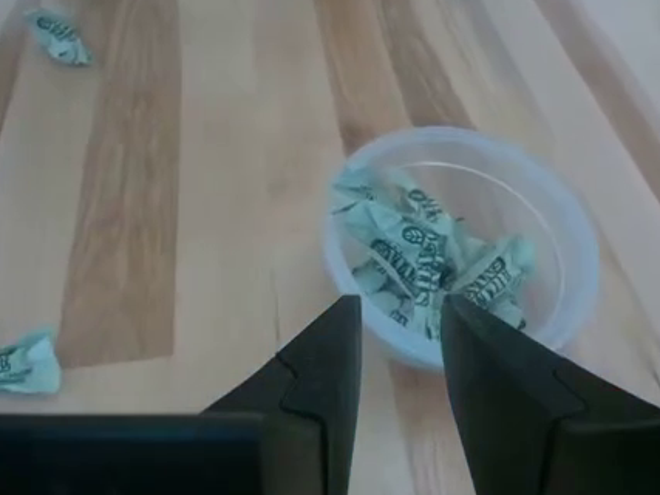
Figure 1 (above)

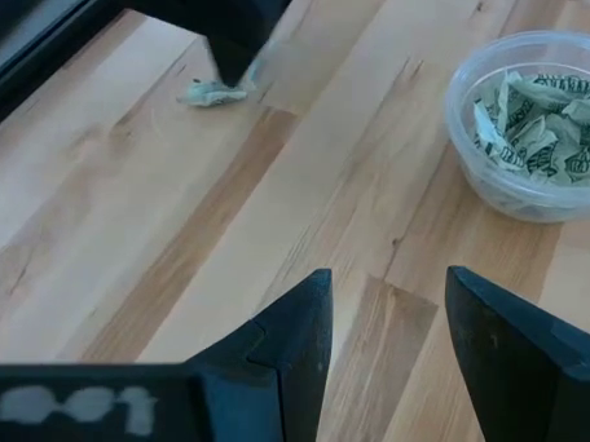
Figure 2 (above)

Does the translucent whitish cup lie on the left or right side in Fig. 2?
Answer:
Right
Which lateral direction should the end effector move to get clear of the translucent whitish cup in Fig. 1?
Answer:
Left
